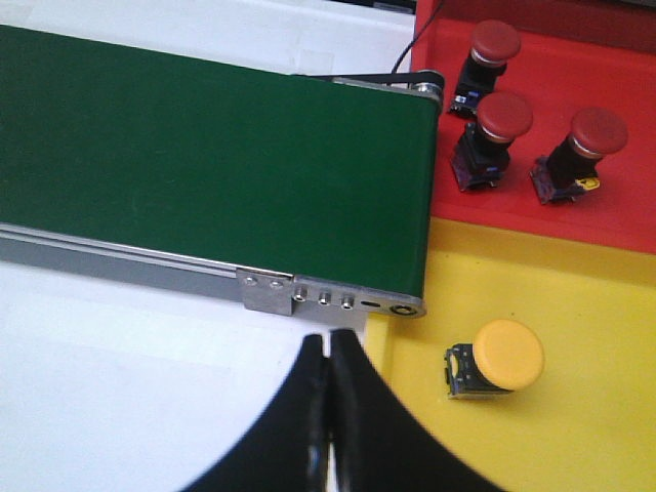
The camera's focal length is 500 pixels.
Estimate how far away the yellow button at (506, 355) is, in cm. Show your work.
Actual size: about 3.6 cm
Edges: (485, 377), (531, 331)
Size in pixels = sqrt((531 - 485)^2 + (377 - 331)^2) = 65 px
Depth = focal length * actual size / size in pixels = 500 * 3.6 / 65 = 27.7 cm
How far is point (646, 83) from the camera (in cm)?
46.7
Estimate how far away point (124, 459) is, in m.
0.31
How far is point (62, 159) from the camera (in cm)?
31.7
